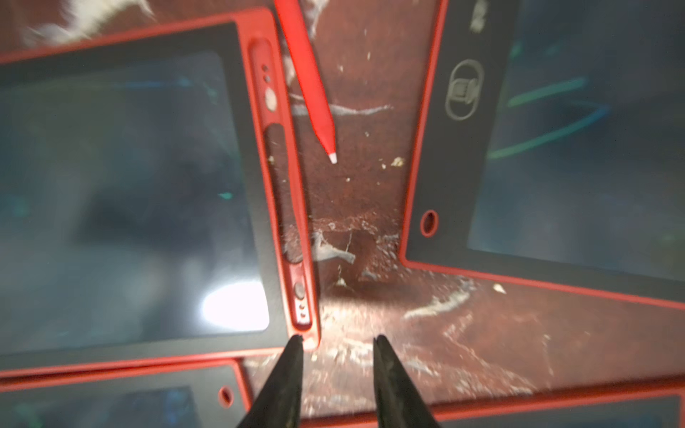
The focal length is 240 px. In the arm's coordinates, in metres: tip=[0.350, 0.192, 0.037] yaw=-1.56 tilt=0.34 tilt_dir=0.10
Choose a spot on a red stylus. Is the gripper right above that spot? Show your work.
Red stylus: at (307, 74)
Going straight down, the gripper lands at: (339, 312)
Offset right in the image ≈ -0.015 m
Offset up in the image ≈ 0.102 m
Image right, in the arm's axes = (cos(yaw), sin(yaw)) = (cos(-1.56), sin(-1.56)) = (0.011, -1.000)
Image up, in the arm's axes = (-sin(yaw), cos(yaw)) = (1.000, 0.011)
Move = offset right × image right + offset up × image up = -0.015 × (0.011, -1.000) + 0.102 × (1.000, 0.011) = (0.102, 0.016) m
Target = tip + move = (0.350, 0.192) + (0.102, 0.016) = (0.452, 0.208) m
Length of the move = √(0.102² + 0.016²) = 0.103 m
Lined up (within 0.02 m)? 0.103 ≥ 0.02, so no
